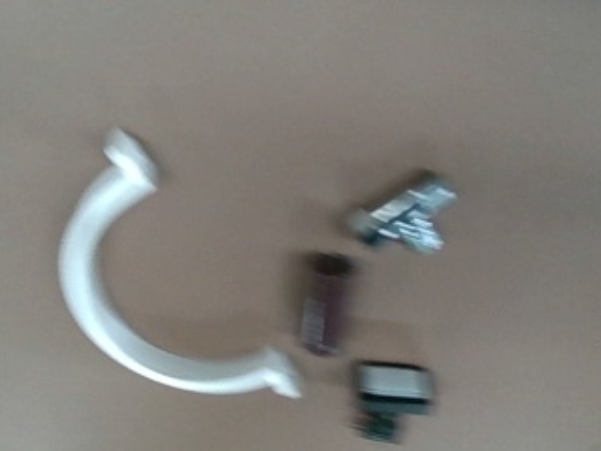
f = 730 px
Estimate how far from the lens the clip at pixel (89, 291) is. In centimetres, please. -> 45.5 cm
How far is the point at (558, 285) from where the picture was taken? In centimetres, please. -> 47.0 cm
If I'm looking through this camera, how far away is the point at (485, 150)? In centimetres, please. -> 42.7 cm
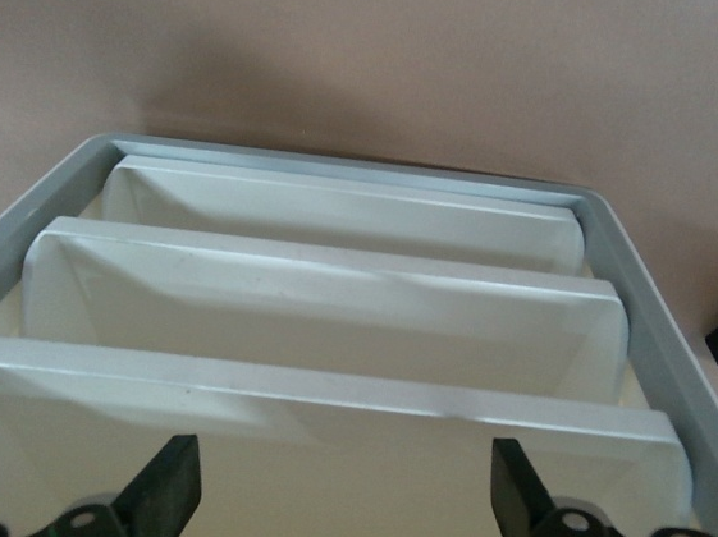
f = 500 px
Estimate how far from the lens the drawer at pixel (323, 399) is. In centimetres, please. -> 15.8 cm
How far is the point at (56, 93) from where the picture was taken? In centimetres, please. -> 27.8 cm
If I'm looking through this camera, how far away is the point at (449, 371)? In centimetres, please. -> 24.1 cm
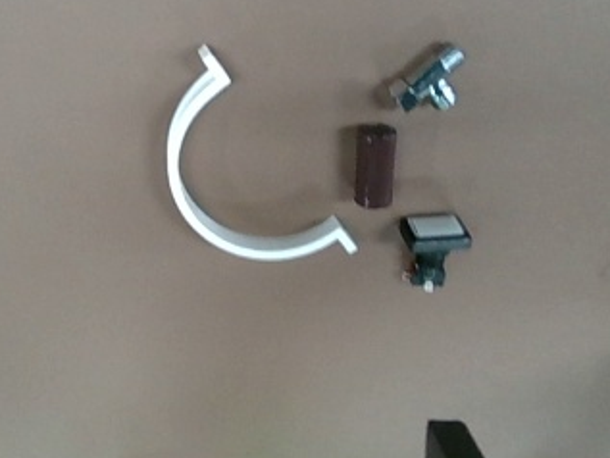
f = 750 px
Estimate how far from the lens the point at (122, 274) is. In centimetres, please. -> 59.2 cm
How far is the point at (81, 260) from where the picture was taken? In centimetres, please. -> 58.0 cm
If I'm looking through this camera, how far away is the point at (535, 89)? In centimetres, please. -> 59.2 cm
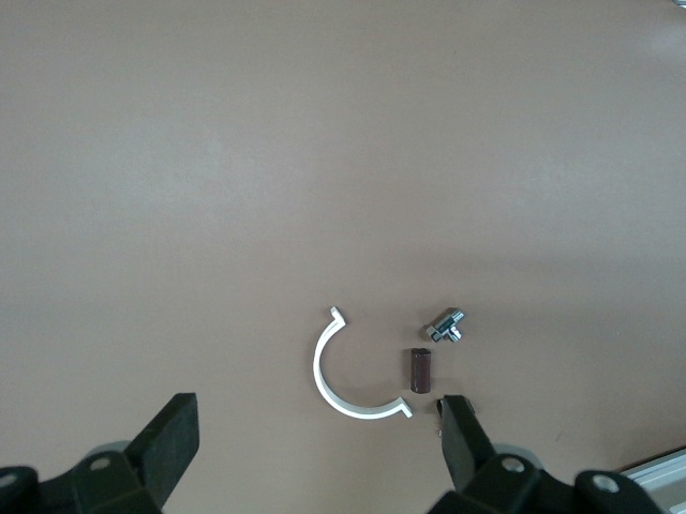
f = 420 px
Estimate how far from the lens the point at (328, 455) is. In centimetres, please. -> 64.4 cm
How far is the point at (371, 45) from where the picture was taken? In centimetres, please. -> 57.7 cm
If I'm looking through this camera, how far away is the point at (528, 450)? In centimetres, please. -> 64.9 cm
